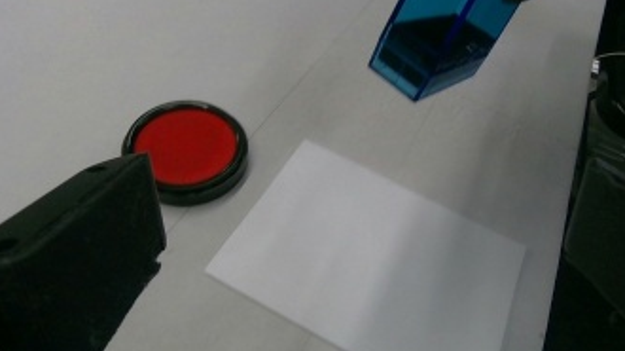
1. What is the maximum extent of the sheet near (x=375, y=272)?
149 mm.
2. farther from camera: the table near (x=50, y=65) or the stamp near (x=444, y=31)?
The table.
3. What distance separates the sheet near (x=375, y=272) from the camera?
220 mm.
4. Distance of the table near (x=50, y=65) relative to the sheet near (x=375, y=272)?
251 mm.
